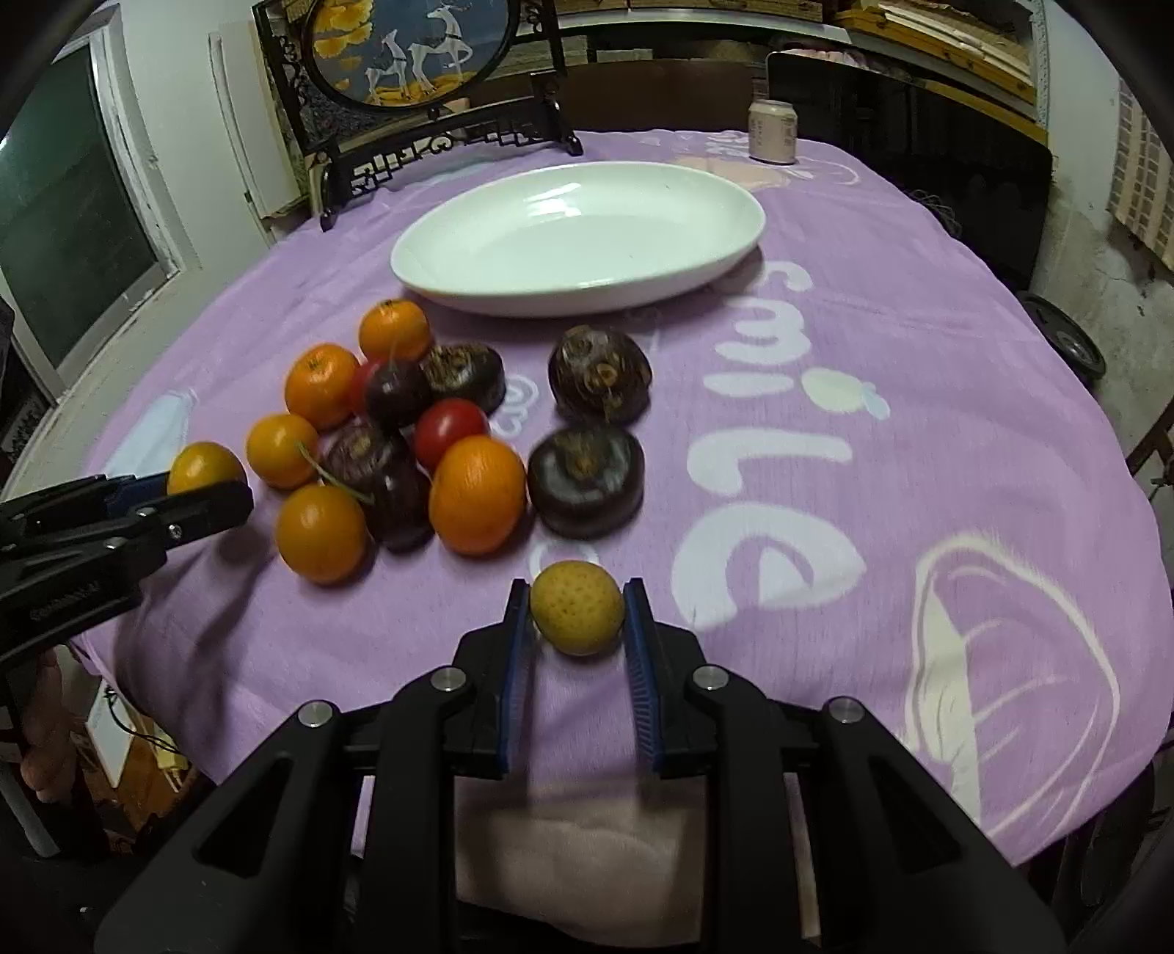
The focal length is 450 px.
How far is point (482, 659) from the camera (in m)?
0.09
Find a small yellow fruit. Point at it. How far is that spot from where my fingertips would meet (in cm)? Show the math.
Where the fingertips would meet: pixel (586, 603), depth: about 12.9 cm
Small yellow fruit: pixel (577, 607), depth: about 10.6 cm
Ahead = object depth - fingertip depth = 10.6 - 12.9 = -2.3 cm
Right of the fingertips: about -0.2 cm
Down from the fingertips: about -0.6 cm
Straight-line distance = sqrt(ahead^2 + right^2 + down^2) = sqrt((-2.3)^2 + (-0.2)^2 + (-0.6)^2) = 2.4 cm
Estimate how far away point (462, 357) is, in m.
0.19
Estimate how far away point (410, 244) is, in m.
0.28
